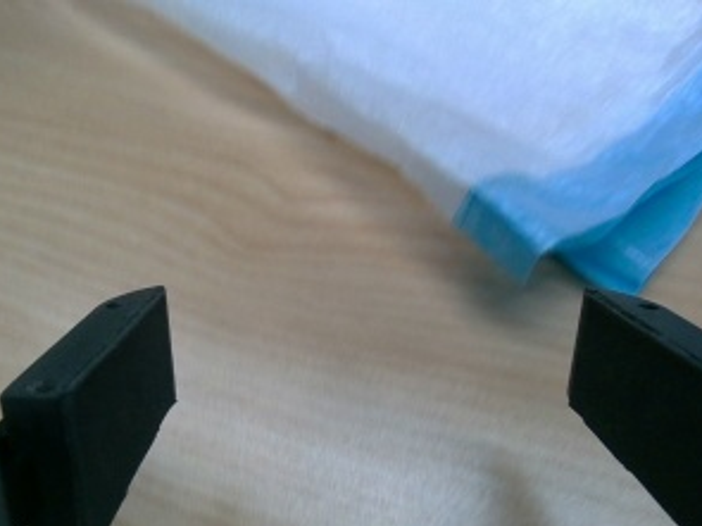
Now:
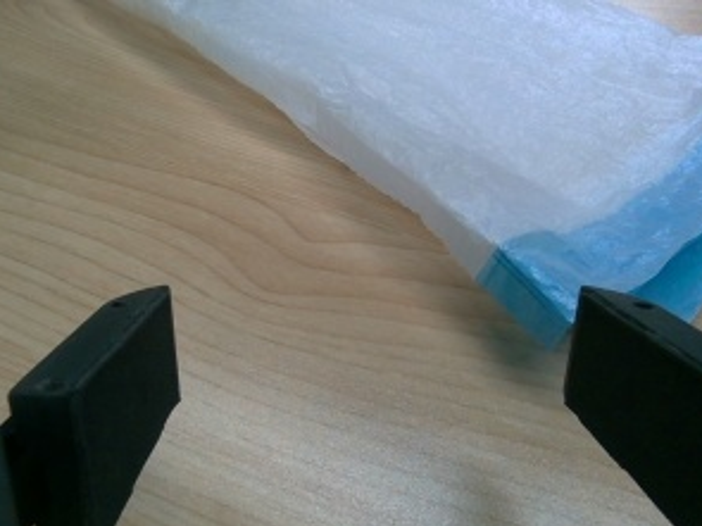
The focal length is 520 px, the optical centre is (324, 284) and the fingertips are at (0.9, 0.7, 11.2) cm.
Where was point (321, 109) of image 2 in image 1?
[300, 76]
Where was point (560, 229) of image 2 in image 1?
[535, 175]
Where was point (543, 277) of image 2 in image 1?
[515, 212]
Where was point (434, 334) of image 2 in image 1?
[413, 278]
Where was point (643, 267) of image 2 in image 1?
[615, 204]
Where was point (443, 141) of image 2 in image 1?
[421, 100]
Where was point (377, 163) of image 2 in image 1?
[354, 120]
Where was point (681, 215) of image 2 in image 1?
[655, 159]
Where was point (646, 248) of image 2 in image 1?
[618, 188]
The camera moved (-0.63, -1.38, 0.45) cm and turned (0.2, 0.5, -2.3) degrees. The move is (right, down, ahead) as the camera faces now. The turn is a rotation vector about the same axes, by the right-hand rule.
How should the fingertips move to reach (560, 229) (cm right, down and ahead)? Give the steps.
In image 1: (535, 175)
Lens distortion: small
Corrected for the turn = (535, 175) rotated by (-0.2, -0.5, 2.3) degrees = (534, 186)
Shift in y = 186 - 229 = -43 px
Pixels from centre = 186 - 284 = -98 px
Depth = (focal length · move down - pixels from centre · move ahead) / shift = (520 · (-1.38) - (-98) · 0.45) / (-43) = (-717.6 - (-44.1)) / (-43) = -673.5 / (-43) = 15.7 cm
Right of the camera = (x - centre x) · depth / focal length = (560 - 324) · 15.7 / 520 = 7.1 cm
Down from the camera = (y - centre y) · depth / focal length = (229 - 284) · 15.7 / 520 = -1.7 cm
From the fingertips = (right, down, depth) - fingertips = (7.1, -1.7, 15.7) - (0.9, 0.7, 11.2) = (6.2, -2.4, 4.5) cm
Between the fingers? no
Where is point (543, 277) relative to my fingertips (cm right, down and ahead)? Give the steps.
In image 1: (515, 212)
Lens distortion: small
Corrected for the turn = (515, 212) rotated by (-0.2, -0.5, 2.3) degrees = (512, 222)
Shift in y = 222 - 277 = -55 px
Pixels from centre = 222 - 284 = -62 px
Depth = (focal length · move down - pixels from centre · move ahead) / shift = (520 · (-1.38) - (-62) · 0.45) / (-55) = (-717.6 - (-27.9)) / (-55) = -689.7 / (-55) = 12.5 cm
Right of the camera = (x - centre x) · depth / focal length = (543 - 324) · 12.5 / 520 = 5.3 cm
Down from the camera = (y - centre y) · depth / focal length = (277 - 284) · 12.5 / 520 = -0.2 cm
From the fingertips = (right, down, depth) - fingertips = (5.3, -0.2, 12.5) - (0.9, 0.7, 11.2) = (4.4, -0.9, 1.3) cm
Between the fingers? maybe
